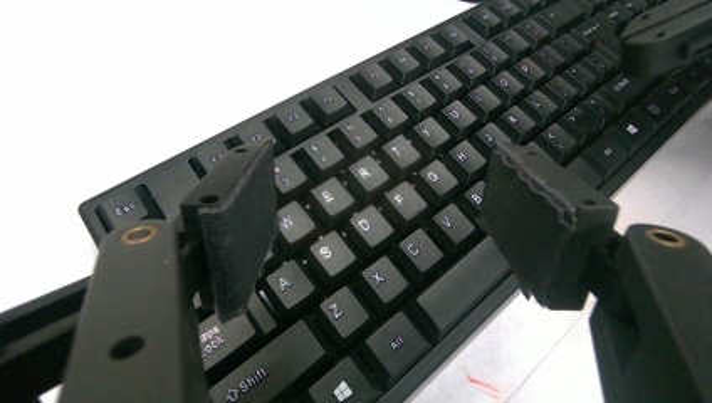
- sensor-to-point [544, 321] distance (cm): 15.3
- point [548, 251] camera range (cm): 8.0
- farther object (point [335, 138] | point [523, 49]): point [523, 49]
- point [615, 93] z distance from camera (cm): 19.4
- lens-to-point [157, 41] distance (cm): 19.9
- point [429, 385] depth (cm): 13.7
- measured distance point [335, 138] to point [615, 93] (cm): 15.5
